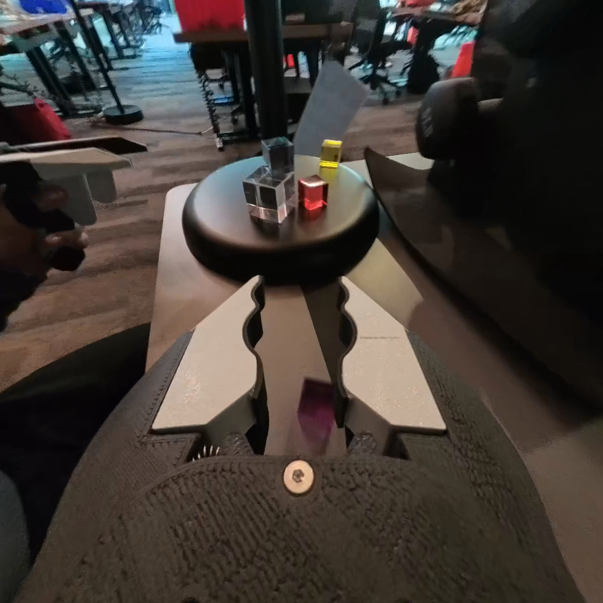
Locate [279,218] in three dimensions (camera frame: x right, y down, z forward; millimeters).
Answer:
(-23, -86, 261)

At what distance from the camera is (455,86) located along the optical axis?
0.26 metres

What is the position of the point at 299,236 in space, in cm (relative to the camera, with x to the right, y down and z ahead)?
(-0.2, -6.6, 25.7)

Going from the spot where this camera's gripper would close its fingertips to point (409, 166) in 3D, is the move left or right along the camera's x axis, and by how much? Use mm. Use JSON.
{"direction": "right", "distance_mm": 178}

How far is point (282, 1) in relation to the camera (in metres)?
1.10

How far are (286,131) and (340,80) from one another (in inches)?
52.04

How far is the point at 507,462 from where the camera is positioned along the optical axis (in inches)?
2.20

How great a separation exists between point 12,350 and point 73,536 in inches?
57.22

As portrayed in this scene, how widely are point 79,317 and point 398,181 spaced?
1330 mm

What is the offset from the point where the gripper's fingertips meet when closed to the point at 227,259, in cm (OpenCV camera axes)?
(-7.4, -2.8, 10.2)

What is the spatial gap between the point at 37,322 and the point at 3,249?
1213mm

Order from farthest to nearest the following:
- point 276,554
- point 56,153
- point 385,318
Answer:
point 56,153, point 385,318, point 276,554

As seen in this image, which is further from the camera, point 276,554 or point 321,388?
point 321,388

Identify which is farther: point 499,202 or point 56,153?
point 499,202

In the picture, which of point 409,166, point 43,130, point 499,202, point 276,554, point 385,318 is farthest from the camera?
point 43,130

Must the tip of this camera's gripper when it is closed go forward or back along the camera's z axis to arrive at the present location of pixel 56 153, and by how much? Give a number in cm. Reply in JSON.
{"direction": "forward", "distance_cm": 4.3}

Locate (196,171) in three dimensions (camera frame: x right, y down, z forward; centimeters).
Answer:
(-79.3, -98.5, 191.5)

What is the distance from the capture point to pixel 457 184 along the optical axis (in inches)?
12.82

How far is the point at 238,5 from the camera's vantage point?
99.0 cm

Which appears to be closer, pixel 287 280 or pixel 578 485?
pixel 578 485

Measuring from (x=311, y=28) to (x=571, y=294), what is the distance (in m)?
1.43

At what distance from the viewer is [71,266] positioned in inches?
10.76

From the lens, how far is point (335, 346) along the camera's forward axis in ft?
0.70

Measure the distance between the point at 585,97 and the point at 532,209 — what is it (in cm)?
8.6

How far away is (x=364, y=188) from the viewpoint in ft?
1.02

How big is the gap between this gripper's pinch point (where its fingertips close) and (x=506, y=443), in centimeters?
11.6

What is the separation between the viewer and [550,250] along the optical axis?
241mm
